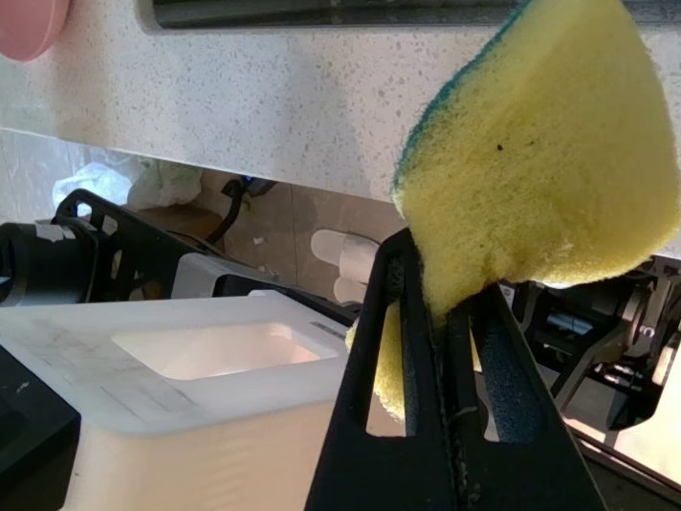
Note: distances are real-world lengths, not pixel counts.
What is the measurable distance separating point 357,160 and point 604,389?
36.71 inches

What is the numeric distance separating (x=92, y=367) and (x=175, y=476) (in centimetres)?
6.8

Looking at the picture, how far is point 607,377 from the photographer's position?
3.668ft

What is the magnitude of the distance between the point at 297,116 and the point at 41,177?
8.861ft

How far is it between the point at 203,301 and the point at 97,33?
26.8cm

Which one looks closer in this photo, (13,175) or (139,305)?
(139,305)

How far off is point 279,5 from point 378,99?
0.284 metres

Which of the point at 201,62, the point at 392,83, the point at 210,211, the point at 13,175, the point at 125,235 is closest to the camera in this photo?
the point at 392,83

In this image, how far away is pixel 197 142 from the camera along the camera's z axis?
49.7 cm

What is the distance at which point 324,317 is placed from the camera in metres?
0.501

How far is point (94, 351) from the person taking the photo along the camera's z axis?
31.5 centimetres

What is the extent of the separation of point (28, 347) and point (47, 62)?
0.417 metres

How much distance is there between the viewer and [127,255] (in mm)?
632

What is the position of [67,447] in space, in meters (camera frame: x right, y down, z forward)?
(-0.110, 0.078, 0.251)

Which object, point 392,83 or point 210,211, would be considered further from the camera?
point 210,211

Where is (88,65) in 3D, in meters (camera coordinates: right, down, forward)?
(-0.226, -0.170, 0.570)

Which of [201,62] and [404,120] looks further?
[201,62]

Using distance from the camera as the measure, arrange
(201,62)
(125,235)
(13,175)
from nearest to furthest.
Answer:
1. (201,62)
2. (125,235)
3. (13,175)

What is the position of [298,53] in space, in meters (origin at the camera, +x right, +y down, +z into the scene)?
(-0.026, -0.129, 0.401)

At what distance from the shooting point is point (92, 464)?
253 mm

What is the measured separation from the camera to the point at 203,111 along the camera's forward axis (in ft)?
1.583

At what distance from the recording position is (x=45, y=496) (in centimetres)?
25.0

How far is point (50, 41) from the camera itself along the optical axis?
57.5 cm
